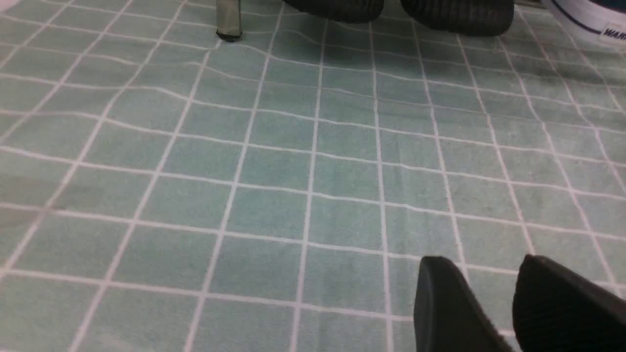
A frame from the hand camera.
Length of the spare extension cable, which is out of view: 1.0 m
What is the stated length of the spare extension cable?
1.0 m
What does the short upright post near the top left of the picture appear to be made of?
It appears to be made of metal.
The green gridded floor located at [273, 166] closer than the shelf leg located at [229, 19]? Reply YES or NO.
YES
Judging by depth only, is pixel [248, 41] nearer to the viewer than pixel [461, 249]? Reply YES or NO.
NO
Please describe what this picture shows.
The picture shows a pale green surface marked with a grid of light lines, with two dark ribbed objects, a short post and part of a white and blue object along the top edge, and black gripper fingers at the lower right.
